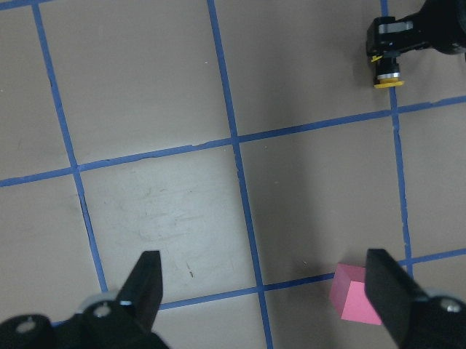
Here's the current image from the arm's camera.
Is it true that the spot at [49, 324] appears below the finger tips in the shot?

yes

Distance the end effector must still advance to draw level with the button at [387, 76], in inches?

13.1 in

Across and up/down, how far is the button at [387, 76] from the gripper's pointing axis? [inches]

right: 7.1 in, up: 4.1 in

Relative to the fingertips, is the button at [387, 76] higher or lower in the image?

higher

